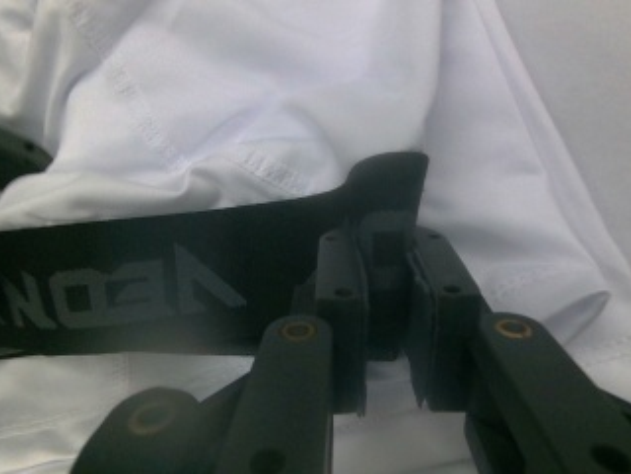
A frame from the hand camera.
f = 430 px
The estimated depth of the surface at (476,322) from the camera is 0.070 m.
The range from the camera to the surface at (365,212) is 0.100 m.
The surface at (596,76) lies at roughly 0.120 m from the camera.
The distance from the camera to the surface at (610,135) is 0.113 m.
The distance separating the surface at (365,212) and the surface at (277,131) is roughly 0.059 m.
